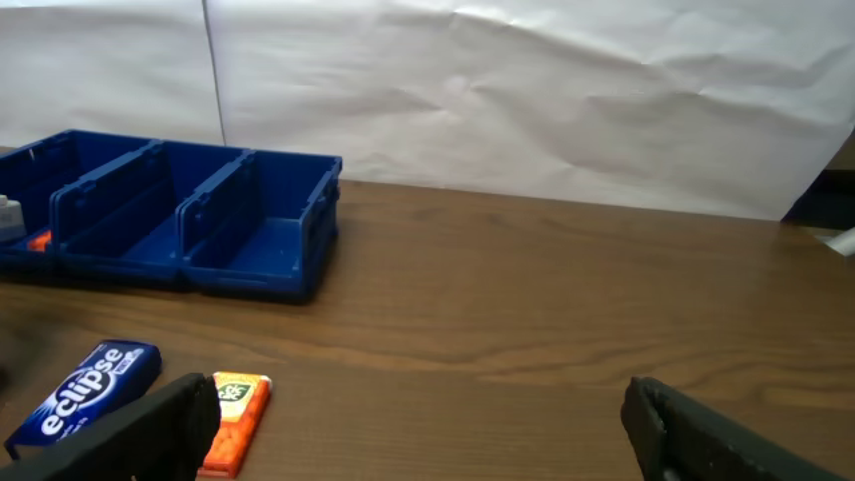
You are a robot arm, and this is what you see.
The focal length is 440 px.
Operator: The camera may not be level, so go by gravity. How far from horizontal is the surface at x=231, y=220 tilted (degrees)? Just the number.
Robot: 90
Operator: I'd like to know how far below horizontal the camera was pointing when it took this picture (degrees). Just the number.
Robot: 30
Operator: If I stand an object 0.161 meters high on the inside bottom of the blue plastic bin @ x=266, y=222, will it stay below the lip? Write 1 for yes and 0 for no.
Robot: 0
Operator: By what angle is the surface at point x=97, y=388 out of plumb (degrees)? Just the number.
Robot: 84
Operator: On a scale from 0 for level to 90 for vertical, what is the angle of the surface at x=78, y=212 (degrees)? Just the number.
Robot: 83
